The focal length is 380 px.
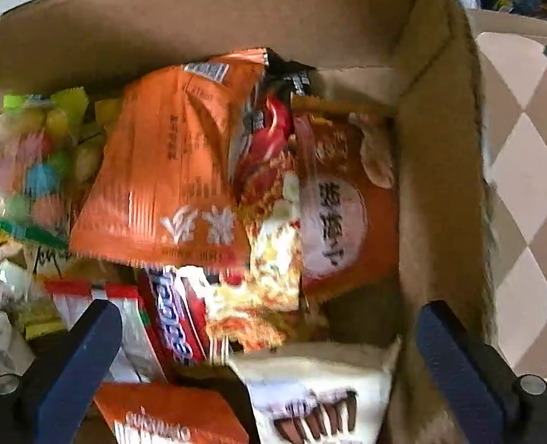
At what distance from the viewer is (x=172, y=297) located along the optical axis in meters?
0.180

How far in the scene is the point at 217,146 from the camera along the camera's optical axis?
0.493ft

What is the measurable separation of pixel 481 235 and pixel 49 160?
0.657 feet

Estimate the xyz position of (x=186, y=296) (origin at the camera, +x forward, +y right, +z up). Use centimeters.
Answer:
(17.9, -4.1, -3.6)

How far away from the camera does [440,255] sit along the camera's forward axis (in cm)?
13.3

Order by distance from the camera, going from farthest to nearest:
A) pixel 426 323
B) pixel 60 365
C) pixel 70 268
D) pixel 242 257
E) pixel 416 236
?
1. pixel 70 268
2. pixel 416 236
3. pixel 242 257
4. pixel 426 323
5. pixel 60 365

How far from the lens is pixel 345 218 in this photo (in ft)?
0.555

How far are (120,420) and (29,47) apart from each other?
18.5 cm

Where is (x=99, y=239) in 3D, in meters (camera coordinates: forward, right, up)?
(0.147, -0.072, -0.008)

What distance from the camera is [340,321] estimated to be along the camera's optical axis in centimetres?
20.7

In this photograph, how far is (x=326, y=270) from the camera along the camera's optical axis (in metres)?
0.166

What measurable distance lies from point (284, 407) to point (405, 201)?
114 mm

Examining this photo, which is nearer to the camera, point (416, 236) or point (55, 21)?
point (55, 21)

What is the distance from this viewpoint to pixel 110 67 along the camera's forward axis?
6.98 inches

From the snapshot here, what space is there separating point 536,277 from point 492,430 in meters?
0.175

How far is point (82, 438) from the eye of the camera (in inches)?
8.44

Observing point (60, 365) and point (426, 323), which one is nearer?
point (60, 365)
